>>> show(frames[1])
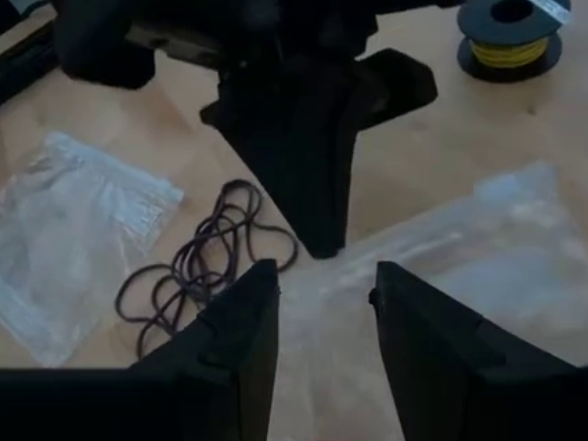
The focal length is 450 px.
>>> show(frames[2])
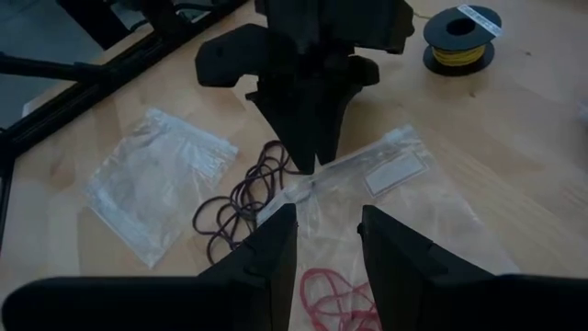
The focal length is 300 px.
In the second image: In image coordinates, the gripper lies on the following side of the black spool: left.
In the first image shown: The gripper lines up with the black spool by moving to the right.
